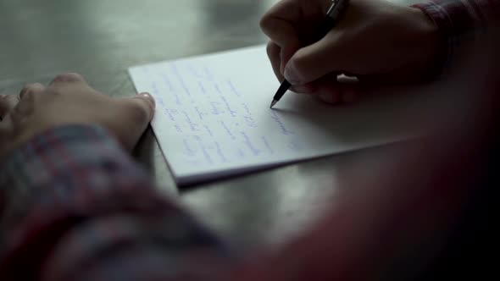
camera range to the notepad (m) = 0.569
